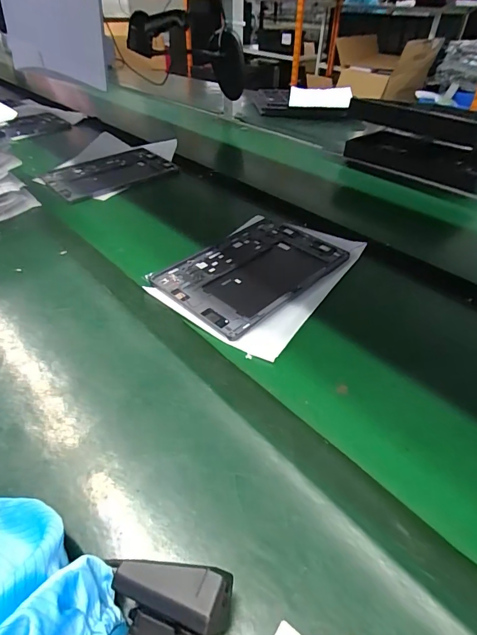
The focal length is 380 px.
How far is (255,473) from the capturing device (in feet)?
1.051

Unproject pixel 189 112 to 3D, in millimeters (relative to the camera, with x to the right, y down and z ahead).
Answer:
(-169, -701, 1282)

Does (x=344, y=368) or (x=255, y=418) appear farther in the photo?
(x=344, y=368)

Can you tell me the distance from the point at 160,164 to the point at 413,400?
0.756m

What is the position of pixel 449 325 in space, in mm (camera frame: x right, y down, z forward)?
(285, 10, 512)

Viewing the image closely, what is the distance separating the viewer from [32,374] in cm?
40.4

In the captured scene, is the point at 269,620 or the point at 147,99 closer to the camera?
the point at 269,620

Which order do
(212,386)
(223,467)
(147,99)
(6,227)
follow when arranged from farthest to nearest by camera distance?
1. (147,99)
2. (6,227)
3. (212,386)
4. (223,467)

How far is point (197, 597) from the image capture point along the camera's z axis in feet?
0.721

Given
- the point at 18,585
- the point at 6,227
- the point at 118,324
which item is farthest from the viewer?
the point at 6,227

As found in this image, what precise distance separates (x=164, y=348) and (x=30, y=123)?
1139mm

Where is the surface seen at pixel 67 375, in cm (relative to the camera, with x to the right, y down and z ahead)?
(-18.0, 6.1, 40.1)

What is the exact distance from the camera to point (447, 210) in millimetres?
727

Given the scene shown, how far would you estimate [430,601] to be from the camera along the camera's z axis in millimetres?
254

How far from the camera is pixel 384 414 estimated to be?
1.222ft

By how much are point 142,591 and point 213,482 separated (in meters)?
0.099

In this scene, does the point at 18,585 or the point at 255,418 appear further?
the point at 255,418

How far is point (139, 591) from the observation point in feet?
0.751

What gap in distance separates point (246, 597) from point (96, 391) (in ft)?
0.744

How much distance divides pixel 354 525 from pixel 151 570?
15.1cm

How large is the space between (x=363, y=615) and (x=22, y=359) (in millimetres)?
391

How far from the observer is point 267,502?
305 mm

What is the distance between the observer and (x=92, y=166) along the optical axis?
0.859 m
